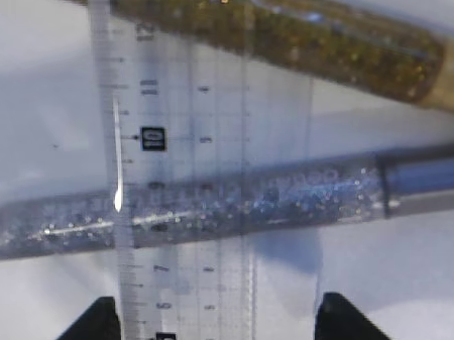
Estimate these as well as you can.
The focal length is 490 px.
To grasp the gold pen, the jaws have to slide right.
To point straight at the gold pen, the robot's hand shifts in its camera picture up.
